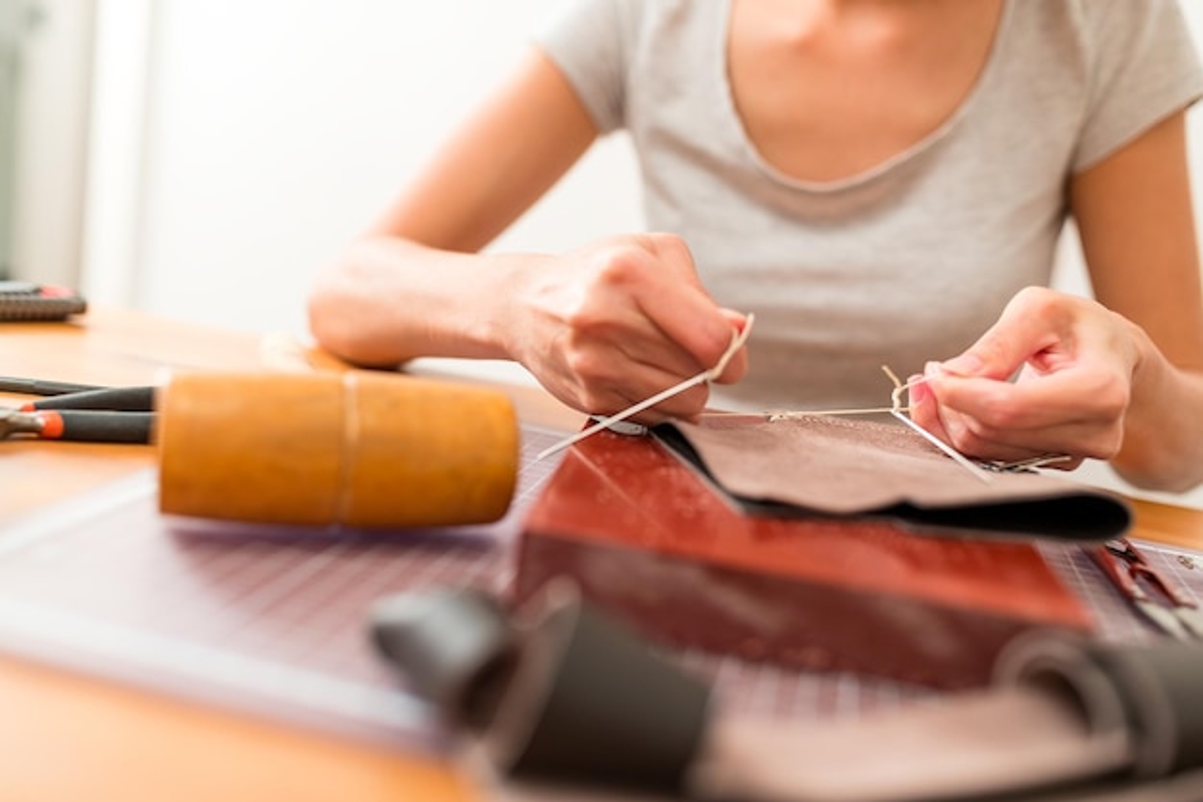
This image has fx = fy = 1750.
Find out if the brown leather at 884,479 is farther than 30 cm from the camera yep
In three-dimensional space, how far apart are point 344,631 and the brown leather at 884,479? around 22.4 cm
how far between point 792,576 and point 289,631 around 16.1 cm
